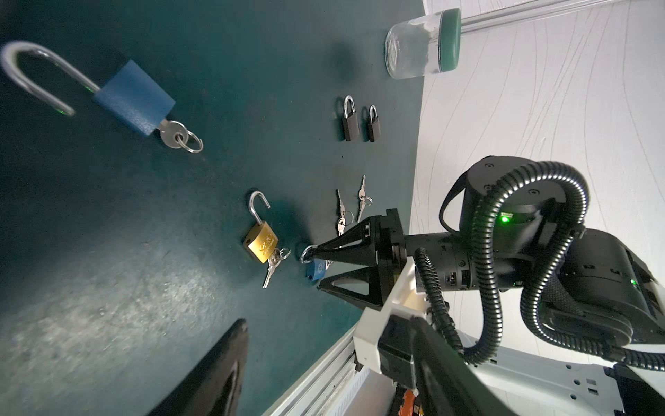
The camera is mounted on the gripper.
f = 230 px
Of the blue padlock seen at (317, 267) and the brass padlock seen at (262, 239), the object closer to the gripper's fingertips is the brass padlock.
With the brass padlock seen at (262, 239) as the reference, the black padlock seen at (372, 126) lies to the right in the picture.
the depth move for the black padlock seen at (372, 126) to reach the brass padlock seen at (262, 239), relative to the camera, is closer
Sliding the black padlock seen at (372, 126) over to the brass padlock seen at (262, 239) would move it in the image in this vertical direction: down.
